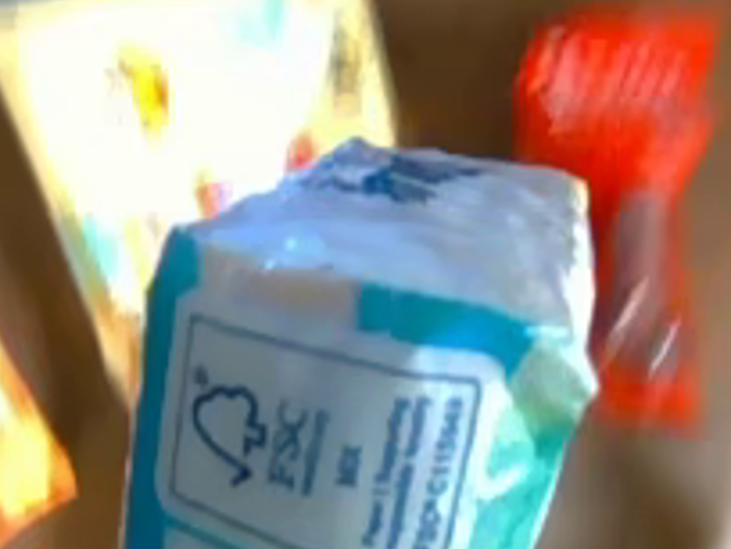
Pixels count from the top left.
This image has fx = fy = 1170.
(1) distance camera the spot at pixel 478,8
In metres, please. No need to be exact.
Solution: It's 0.45 m away.
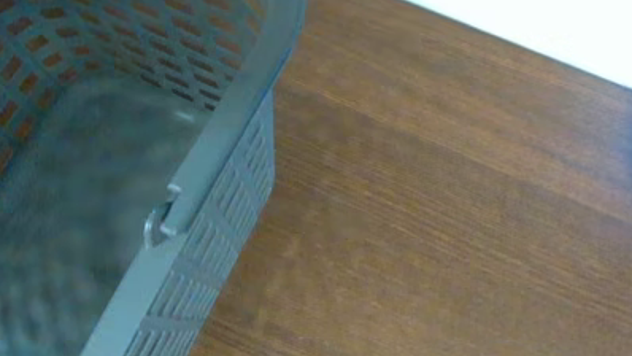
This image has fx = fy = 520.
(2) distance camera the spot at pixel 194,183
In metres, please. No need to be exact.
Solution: It's 0.24 m away.
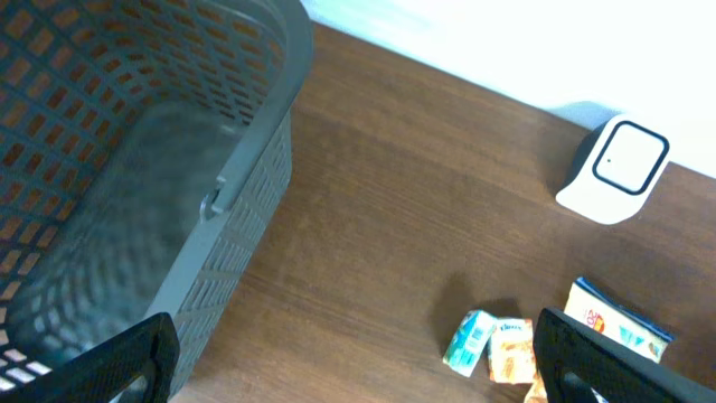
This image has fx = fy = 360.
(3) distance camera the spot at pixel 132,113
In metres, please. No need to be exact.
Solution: It's 0.49 m away.
